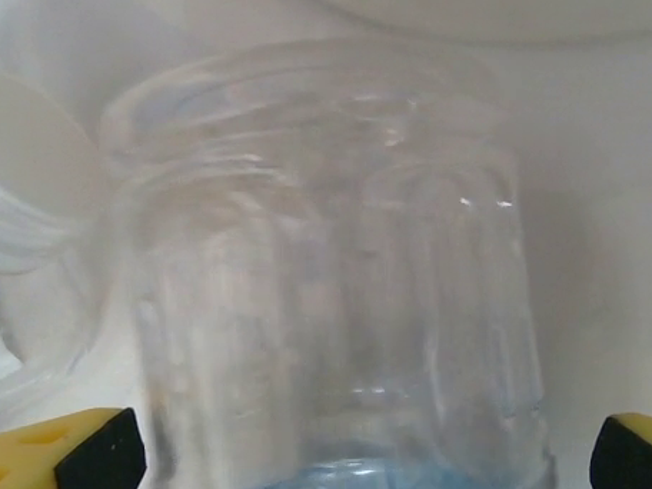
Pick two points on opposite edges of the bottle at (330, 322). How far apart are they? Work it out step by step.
Physical size ~ 8.8 cm
Edge pixels: (141, 347), (526, 297)
Size in pixels = sqrt((526 - 141)**2 + (347 - 297)**2) = 388 px
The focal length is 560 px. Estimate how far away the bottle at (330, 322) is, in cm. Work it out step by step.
Depth = focal length * physical size / size in pixels = 560 * 8.8 / 388 = 12.7 cm
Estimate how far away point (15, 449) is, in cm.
7.4
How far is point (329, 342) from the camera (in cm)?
12.0
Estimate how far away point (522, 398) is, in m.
0.115
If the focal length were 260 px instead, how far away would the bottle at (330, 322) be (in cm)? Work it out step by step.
Depth = focal length * physical size / size in pixels = 260 * 8.8 / 388 = 5.9 cm
